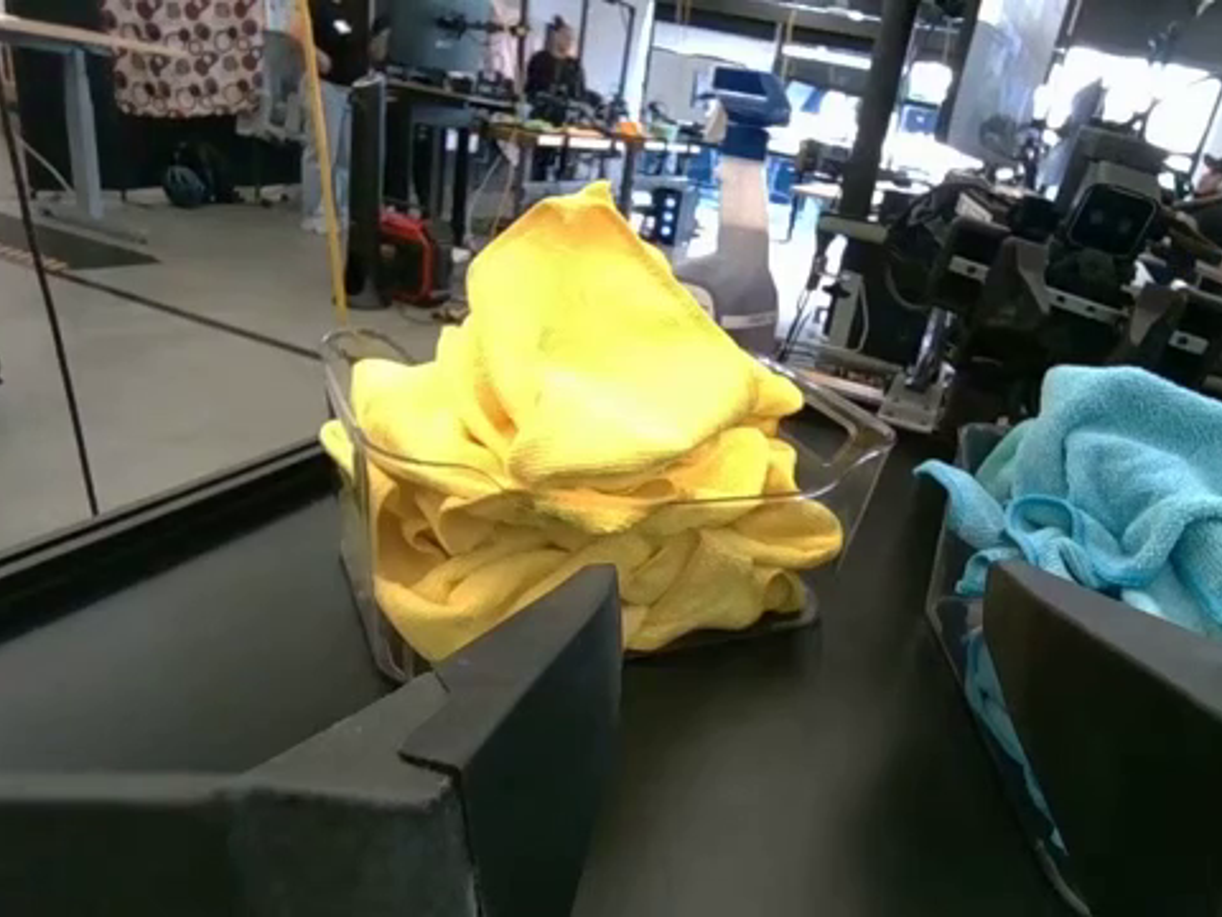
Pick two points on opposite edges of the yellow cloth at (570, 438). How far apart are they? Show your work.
True span ~ 18.9 cm
Endpoints: (508, 230), (633, 647)
Span in pixels = sqrt((633 - 508)**2 + (647 - 230)**2) = 435 px
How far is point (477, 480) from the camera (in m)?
0.30
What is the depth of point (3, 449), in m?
2.20
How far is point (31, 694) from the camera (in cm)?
28.8
